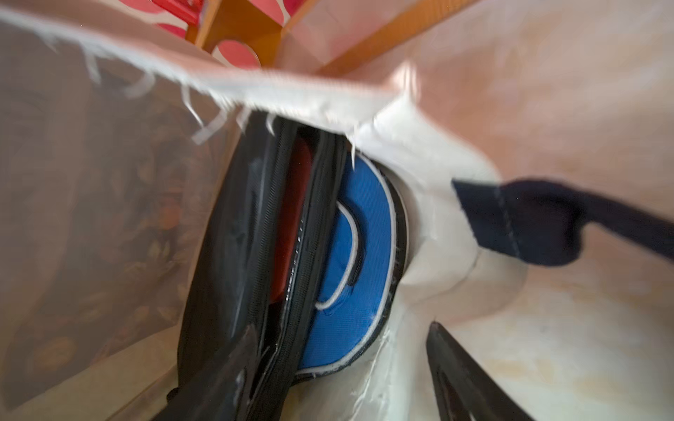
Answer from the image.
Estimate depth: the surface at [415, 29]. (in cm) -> 23.5 centimetres
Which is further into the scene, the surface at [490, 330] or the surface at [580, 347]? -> The surface at [490, 330]
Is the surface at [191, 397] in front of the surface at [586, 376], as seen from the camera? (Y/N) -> Y
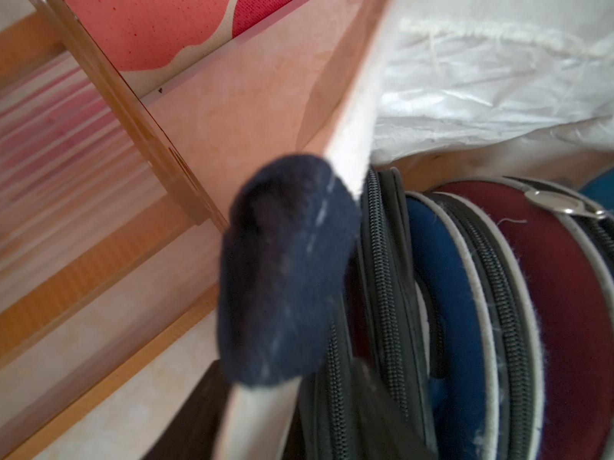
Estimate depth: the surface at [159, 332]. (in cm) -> 25.3 centimetres
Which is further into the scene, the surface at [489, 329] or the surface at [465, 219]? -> The surface at [465, 219]
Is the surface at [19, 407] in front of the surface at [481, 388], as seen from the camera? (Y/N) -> N
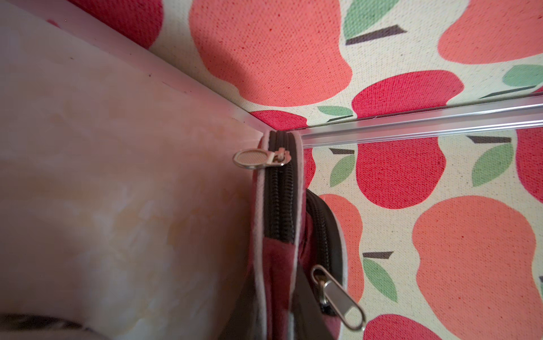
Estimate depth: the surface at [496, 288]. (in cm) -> 26.3 centimetres
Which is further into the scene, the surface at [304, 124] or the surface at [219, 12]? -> The surface at [304, 124]
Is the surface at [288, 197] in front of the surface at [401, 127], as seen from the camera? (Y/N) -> Y
